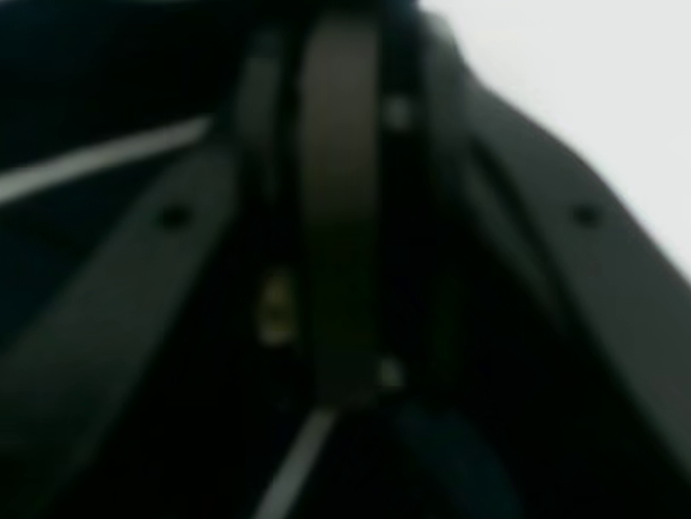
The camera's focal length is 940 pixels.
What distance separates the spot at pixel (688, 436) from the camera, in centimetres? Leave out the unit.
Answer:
6.0
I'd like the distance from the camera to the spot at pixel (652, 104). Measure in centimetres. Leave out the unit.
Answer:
14.1
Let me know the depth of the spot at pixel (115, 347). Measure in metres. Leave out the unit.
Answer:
0.070
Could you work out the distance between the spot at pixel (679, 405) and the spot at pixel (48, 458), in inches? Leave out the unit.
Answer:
1.6
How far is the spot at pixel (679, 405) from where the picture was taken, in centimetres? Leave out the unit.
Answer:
6.3
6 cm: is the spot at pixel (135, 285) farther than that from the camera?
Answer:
yes
